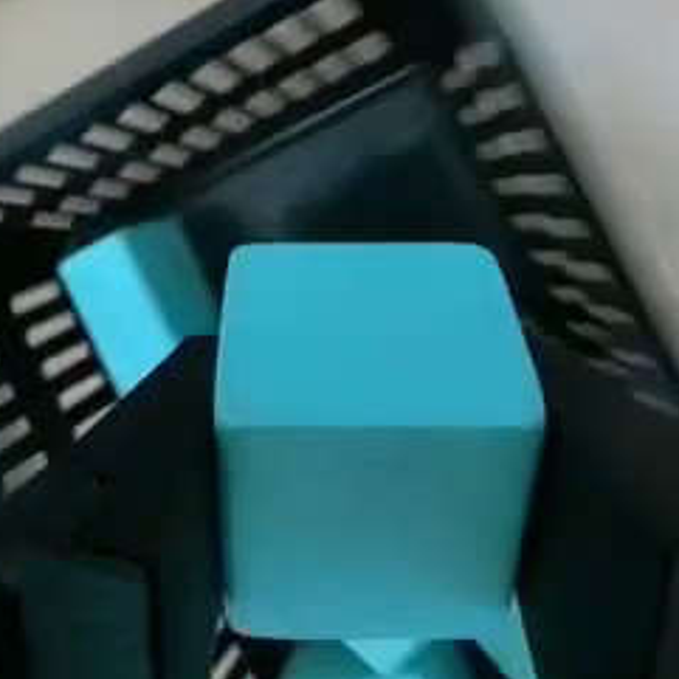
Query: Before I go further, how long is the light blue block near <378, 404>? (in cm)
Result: The length of the light blue block near <378, 404> is about 4.1 cm.
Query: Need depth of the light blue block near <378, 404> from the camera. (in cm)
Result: The camera sees the light blue block near <378, 404> at a depth of 8.2 cm.
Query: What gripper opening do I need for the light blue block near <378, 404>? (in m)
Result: In reality, the light blue block near <378, 404> is 0.029 m wide.
